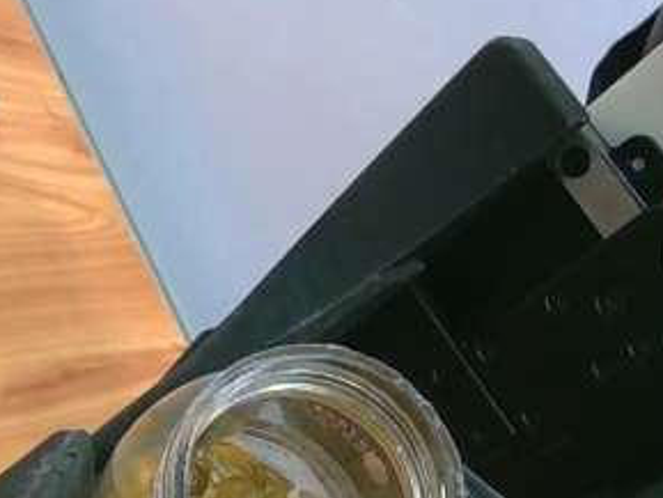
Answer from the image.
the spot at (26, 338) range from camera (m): 0.492
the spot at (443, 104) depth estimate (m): 0.164
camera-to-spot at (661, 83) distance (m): 0.172
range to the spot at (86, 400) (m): 0.510
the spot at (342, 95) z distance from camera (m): 0.706
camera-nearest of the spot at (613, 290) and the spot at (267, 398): spot at (267, 398)
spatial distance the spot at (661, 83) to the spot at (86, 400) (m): 0.412
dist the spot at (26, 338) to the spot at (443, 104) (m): 0.387
